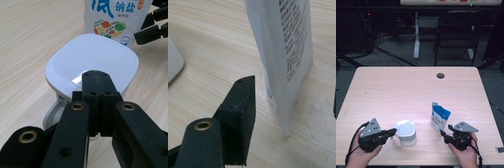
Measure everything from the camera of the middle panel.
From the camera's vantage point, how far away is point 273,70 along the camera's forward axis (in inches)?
3.79

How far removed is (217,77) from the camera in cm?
19.5

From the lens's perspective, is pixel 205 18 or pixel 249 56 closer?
pixel 249 56

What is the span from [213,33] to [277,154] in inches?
6.29

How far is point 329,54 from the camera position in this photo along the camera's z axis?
18.4 centimetres

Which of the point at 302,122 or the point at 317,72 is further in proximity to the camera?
the point at 317,72

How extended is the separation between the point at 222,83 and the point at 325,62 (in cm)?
9.7

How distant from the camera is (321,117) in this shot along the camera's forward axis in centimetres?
14.8

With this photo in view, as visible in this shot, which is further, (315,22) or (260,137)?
(315,22)

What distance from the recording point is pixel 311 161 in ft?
0.431

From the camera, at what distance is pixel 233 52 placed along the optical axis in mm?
212

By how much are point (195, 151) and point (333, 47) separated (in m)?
0.170

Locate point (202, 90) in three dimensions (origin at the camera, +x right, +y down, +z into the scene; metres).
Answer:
(-0.044, 0.006, 0.189)

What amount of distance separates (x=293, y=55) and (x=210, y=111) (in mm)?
92

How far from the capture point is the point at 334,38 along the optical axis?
0.642 ft

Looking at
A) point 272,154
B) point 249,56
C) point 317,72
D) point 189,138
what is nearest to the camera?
point 189,138

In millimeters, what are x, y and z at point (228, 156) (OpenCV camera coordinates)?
(-9, 28, 78)

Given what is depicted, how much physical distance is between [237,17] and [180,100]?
0.124m

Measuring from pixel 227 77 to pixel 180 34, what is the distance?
3.95 inches

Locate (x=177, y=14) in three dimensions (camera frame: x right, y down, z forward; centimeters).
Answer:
(-9.9, -9.4, 28.0)

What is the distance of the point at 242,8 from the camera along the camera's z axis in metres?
0.260

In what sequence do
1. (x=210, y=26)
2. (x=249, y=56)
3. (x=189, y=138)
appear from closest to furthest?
(x=189, y=138)
(x=249, y=56)
(x=210, y=26)

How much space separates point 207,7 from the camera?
0.907 feet
